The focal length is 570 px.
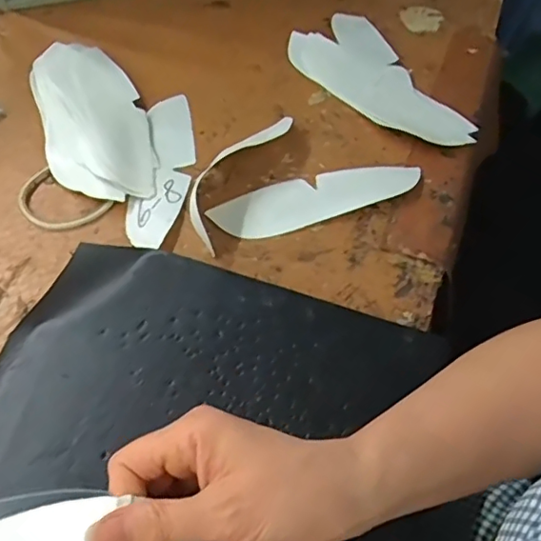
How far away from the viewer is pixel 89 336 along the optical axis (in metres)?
0.432

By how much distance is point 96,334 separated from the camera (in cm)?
43.3

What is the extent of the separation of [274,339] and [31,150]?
31.5 centimetres

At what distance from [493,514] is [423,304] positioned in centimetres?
16.3

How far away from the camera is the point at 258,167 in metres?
0.550

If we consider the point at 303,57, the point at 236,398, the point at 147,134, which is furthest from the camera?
the point at 303,57

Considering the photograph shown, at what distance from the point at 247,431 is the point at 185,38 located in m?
0.523

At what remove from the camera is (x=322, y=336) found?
43.1cm

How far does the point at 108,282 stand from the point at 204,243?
0.092 meters

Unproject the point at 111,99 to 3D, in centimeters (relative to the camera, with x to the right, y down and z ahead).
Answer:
(-15.9, -17.2, 57.1)

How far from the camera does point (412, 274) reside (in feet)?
1.602

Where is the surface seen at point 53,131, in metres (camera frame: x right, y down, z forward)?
(-0.210, -0.134, 0.550)

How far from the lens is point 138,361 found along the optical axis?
0.423 meters

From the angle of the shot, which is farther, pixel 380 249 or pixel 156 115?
pixel 156 115

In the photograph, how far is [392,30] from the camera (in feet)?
2.201

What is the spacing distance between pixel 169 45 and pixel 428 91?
0.297m

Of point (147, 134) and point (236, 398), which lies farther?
point (147, 134)

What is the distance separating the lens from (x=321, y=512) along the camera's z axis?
0.855 ft

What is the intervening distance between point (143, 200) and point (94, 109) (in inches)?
4.58

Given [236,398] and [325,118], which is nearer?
[236,398]

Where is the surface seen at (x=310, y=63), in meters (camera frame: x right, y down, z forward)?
(0.044, -0.228, 0.624)

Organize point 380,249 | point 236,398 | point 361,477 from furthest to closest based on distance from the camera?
point 380,249
point 236,398
point 361,477

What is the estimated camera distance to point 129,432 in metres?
0.395
